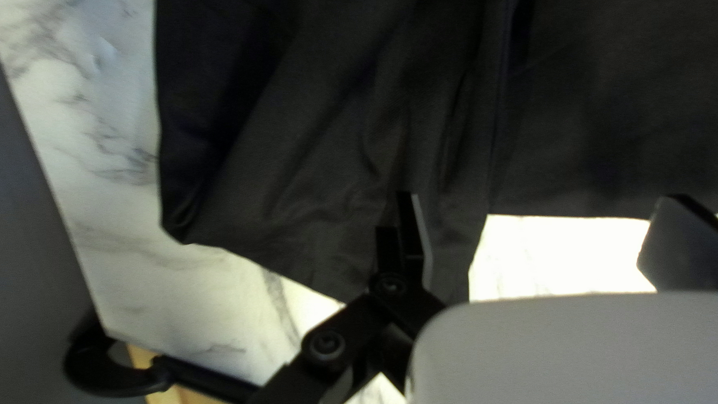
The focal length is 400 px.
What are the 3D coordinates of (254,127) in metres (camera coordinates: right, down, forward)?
(-0.046, -0.037, 0.177)

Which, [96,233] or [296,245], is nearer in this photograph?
[296,245]

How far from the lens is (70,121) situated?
0.901 feet

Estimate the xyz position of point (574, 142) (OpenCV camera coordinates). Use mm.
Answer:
(90, -30, 173)

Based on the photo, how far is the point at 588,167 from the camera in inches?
6.88

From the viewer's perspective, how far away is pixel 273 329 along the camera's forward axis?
1.010 ft

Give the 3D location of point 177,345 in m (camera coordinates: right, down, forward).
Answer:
(-0.160, 0.115, 0.359)

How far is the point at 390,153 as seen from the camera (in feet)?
0.642

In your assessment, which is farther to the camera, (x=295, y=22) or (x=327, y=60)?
(x=295, y=22)

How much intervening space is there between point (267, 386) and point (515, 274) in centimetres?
16.5

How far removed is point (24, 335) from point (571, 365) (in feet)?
1.400

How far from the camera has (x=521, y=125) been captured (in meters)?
0.179

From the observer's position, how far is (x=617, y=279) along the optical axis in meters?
0.202

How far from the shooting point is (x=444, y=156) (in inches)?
7.06

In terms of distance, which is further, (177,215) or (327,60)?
(177,215)

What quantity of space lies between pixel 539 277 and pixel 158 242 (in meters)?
0.258

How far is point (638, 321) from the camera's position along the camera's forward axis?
0.253 ft

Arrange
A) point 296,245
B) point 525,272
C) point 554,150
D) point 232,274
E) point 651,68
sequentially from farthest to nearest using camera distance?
1. point 232,274
2. point 296,245
3. point 525,272
4. point 554,150
5. point 651,68

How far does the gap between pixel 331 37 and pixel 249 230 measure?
0.343 feet

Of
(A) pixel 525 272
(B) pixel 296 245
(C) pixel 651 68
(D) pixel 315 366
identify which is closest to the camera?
(D) pixel 315 366

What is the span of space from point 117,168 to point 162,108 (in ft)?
0.288

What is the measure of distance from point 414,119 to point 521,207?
0.215 ft

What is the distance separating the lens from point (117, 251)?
324mm
